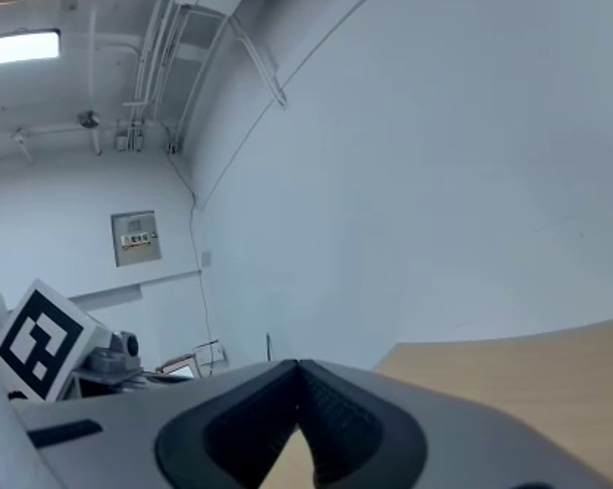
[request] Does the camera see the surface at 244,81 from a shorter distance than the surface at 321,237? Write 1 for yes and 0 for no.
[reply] 0
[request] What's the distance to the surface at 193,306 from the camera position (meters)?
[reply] The distance from the camera to the surface at 193,306 is 2.03 metres.
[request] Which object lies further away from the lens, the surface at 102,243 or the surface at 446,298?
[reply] Of the surface at 102,243 and the surface at 446,298, the more remote from the camera is the surface at 102,243.
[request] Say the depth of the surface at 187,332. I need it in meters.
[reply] The surface at 187,332 sits 1.93 metres from the camera.
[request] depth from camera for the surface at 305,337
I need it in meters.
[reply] The range from the camera to the surface at 305,337 is 1.21 metres.
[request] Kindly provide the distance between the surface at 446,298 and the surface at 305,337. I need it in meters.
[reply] As the crow flies, the surface at 446,298 to the surface at 305,337 is 0.81 metres.
